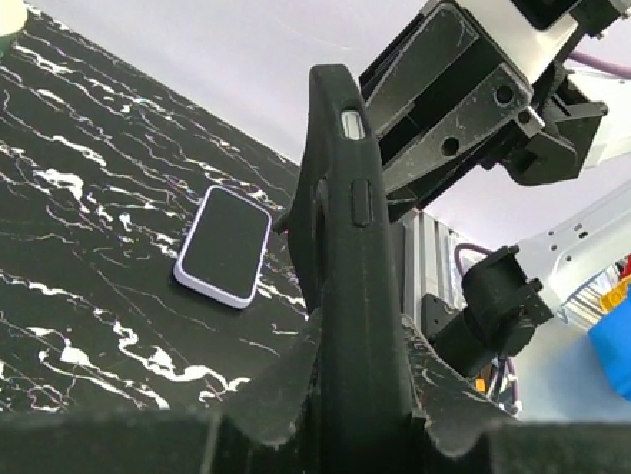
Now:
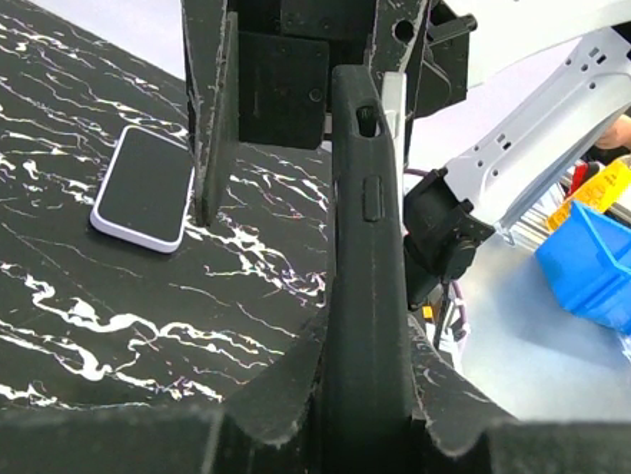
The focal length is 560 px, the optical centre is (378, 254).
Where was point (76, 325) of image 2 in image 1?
[154, 373]
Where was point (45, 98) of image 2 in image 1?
[142, 156]
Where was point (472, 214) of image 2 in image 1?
[540, 293]
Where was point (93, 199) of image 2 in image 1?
[177, 253]
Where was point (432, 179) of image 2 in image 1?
[502, 255]
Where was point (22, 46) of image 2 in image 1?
[126, 108]
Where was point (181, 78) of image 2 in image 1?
[259, 142]
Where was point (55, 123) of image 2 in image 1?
[148, 180]
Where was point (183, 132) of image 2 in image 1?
[260, 193]
